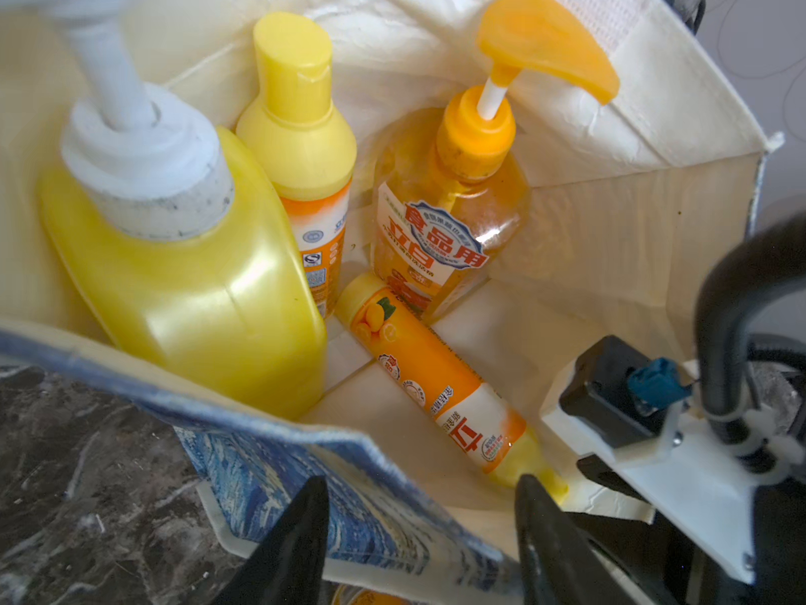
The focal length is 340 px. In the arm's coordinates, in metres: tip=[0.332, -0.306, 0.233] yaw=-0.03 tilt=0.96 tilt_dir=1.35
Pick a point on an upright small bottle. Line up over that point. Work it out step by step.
Upright small bottle: at (302, 136)
Spot straight below the gripper: (420, 493)
Offset right in the image ≈ -0.050 m
Offset up in the image ≈ 0.121 m
Image right, in the arm's axes = (cos(yaw), sin(yaw)) = (cos(-0.03), sin(-0.03)) = (1.000, -0.030)
Image up, in the arm's axes = (-sin(yaw), cos(yaw)) = (0.030, 1.000)
Move = offset right · image right + offset up · image up = -0.050 · (1.000, -0.030) + 0.121 · (0.030, 1.000) = (-0.046, 0.122) m
Target = tip + move = (0.332, -0.306) + (-0.046, 0.122) = (0.286, -0.184) m
Length of the move = √((-0.046)² + 0.122²) = 0.130 m
Already lined up (within 0.02 m)? 0.130 ≥ 0.02, so no
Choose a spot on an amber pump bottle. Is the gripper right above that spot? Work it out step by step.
Amber pump bottle: at (443, 220)
Spot straight below the gripper: (420, 493)
Offset right in the image ≈ 0.028 m
Offset up in the image ≈ 0.135 m
Image right, in the arm's axes = (cos(yaw), sin(yaw)) = (cos(-0.03), sin(-0.03)) = (1.000, -0.030)
Image up, in the arm's axes = (-sin(yaw), cos(yaw)) = (0.030, 1.000)
Move = offset right · image right + offset up · image up = 0.028 · (1.000, -0.030) + 0.135 · (0.030, 1.000) = (0.032, 0.134) m
Target = tip + move = (0.332, -0.306) + (0.032, 0.134) = (0.364, -0.172) m
Length of the move = √(0.032² + 0.134²) = 0.138 m
Lined up (within 0.02 m)? 0.138 ≥ 0.02, so no
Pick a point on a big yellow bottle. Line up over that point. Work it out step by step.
Big yellow bottle: at (193, 293)
Spot straight below the gripper: (420, 493)
Offset right in the image ≈ -0.076 m
Offset up in the image ≈ 0.056 m
Image right, in the arm's axes = (cos(yaw), sin(yaw)) = (cos(-0.03), sin(-0.03)) = (1.000, -0.030)
Image up, in the arm's axes = (-sin(yaw), cos(yaw)) = (0.030, 1.000)
Move = offset right · image right + offset up · image up = -0.076 · (1.000, -0.030) + 0.056 · (0.030, 1.000) = (-0.074, 0.058) m
Target = tip + move = (0.332, -0.306) + (-0.074, 0.058) = (0.258, -0.248) m
Length of the move = √((-0.074)² + 0.058²) = 0.094 m
Already lined up (within 0.02 m)? 0.094 ≥ 0.02, so no
